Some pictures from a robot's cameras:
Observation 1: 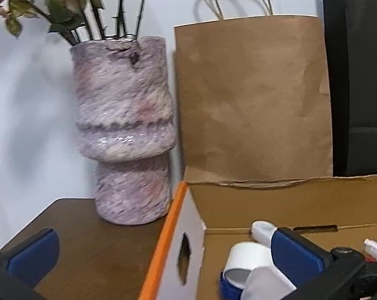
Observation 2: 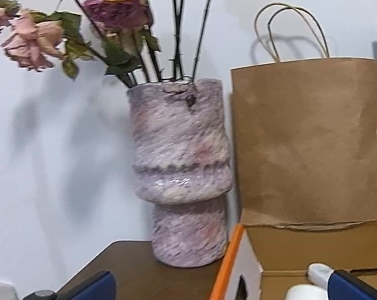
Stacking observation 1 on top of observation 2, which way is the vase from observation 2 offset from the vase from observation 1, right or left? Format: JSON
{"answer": "right"}
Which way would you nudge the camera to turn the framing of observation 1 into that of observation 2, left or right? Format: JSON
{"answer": "left"}
